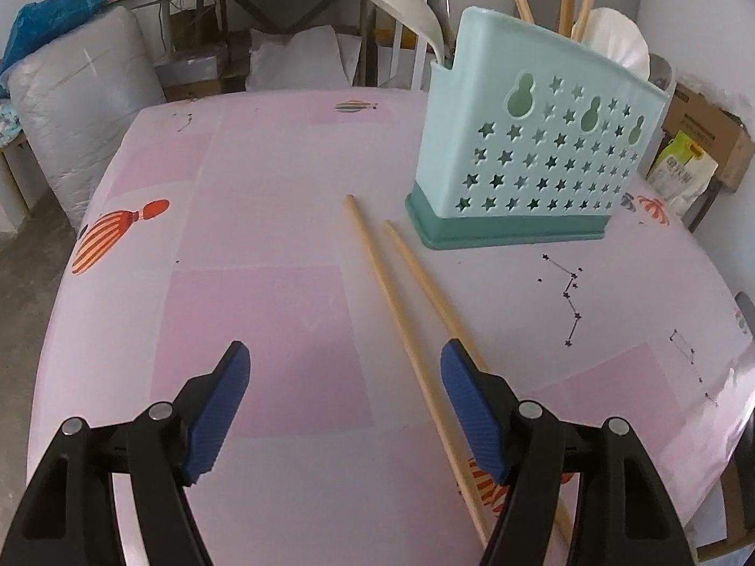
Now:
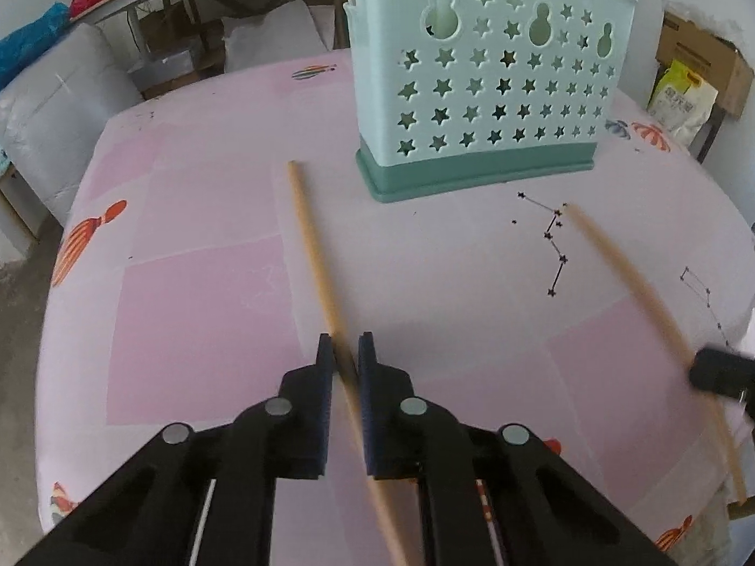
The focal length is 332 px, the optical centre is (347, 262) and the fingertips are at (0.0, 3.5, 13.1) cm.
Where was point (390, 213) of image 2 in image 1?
[439, 259]
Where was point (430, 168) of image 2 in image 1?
[476, 224]
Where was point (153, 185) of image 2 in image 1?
[198, 191]
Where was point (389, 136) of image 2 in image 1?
[453, 192]
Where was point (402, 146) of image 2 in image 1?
[460, 202]
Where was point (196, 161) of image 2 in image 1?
[247, 178]
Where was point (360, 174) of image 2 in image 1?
[410, 219]
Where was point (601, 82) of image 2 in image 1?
[625, 165]
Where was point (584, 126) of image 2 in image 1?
[604, 202]
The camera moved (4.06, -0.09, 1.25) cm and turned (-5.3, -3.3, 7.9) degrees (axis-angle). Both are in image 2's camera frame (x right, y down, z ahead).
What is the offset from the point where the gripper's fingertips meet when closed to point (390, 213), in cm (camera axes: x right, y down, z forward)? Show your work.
Same point in image 1: (439, 259)
Lens distortion: small
With the camera's turn undone = (439, 259) rotated by (5.3, 3.3, -7.9) degrees = (457, 214)
Parallax in x = 457 - 390 = 67 px
Pixels from centre = 457 - 347 = 110 px
Depth = (focal length × move right - pixels from centre × move ahead) / parallax = (332 × 4.06 - 110 × 1.25) / 67 = (1347.92 - 137.5) / 67 = 1210.42 / 67 = 18.1 cm
Right of the camera = (x - centre x) × depth / focal length = (390 - 347) × 18.1 / 332 = 2.3 cm
Down from the camera = (y - centre y) × depth / focal length = (213 - 262) × 18.1 / 332 = -2.7 cm
Offset = (right, down, depth) - fingertips = (2.3, -2.7, 18.1) - (0.0, 3.5, 13.1) = (2.3, -6.2, 5.0) cm
Between the fingers? no
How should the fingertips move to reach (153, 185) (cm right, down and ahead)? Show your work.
Same point in image 1: (198, 191)
Lens distortion: too large to triangulate
Depth by eye ≈ 21.6 cm
Right of the camera ≈ -14.7 cm
Down from the camera ≈ -5.9 cm
Offset = (right, down, depth) - fingertips = (-14.7, -5.9, 21.6) - (0.0, 3.5, 13.1) = (-14.7, -9.4, 8.5) cm
Between the fingers? no
